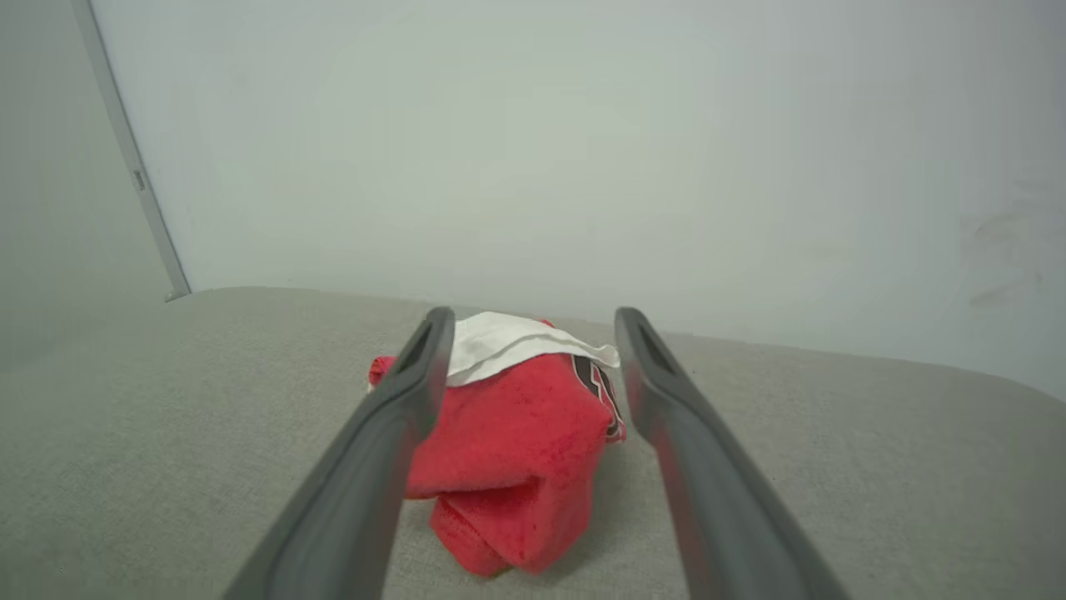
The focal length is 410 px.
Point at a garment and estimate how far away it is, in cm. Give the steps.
Position in the image: (505, 461)
Edges: (467, 569), (557, 353)
Size in the image = √((557 − 467)² + (569 − 353)²) = 234 px
Physical size ≈ 11.8 cm
Depth = focal length × physical size / size in the image = 410 × 11.8 / 234 = 20.7 cm
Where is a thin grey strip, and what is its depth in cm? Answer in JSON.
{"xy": [146, 186], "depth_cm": 82.9}
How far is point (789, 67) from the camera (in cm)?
46.2
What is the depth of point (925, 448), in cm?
28.1
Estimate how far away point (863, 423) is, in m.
0.308
